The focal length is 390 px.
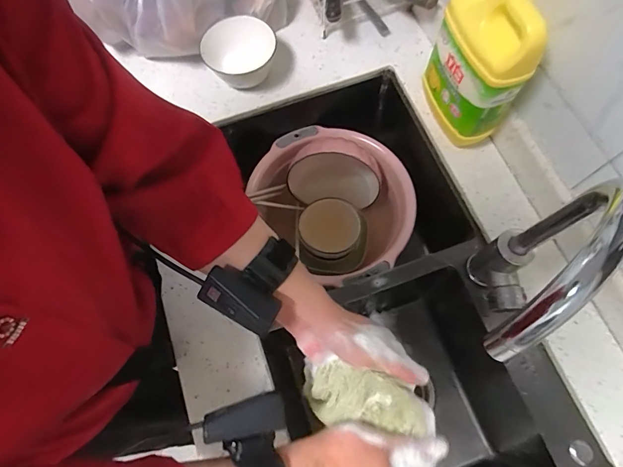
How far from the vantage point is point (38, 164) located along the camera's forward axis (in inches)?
8.41

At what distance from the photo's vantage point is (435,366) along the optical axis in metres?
0.751

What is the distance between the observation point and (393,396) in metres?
0.365

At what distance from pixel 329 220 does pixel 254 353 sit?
0.402m

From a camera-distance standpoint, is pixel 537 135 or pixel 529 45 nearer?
pixel 529 45

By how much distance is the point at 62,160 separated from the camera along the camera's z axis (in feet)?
0.749

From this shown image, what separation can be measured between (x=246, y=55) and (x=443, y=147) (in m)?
0.379

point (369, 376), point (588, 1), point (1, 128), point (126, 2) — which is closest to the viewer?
point (1, 128)

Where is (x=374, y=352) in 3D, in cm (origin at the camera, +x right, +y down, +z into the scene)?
(5.8, 11.1, 35.9)

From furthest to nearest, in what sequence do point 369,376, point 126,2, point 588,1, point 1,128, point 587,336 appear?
point 126,2
point 587,336
point 588,1
point 369,376
point 1,128

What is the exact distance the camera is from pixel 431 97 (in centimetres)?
62.3

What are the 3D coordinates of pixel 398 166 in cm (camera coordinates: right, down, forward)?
(16.4, -12.6, 72.9)

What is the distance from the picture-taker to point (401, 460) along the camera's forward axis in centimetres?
34.6

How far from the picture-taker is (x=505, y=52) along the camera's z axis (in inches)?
18.00

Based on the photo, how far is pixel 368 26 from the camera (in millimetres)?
732

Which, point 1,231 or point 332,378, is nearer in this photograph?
point 1,231

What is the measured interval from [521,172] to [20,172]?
0.621m

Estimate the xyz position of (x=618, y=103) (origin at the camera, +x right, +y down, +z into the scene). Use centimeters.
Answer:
(34.1, -14.5, 43.0)

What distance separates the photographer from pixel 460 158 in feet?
2.068

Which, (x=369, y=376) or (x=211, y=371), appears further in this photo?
(x=211, y=371)

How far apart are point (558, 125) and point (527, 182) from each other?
93 mm

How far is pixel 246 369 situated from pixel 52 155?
0.385 metres

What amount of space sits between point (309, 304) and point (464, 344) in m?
0.392
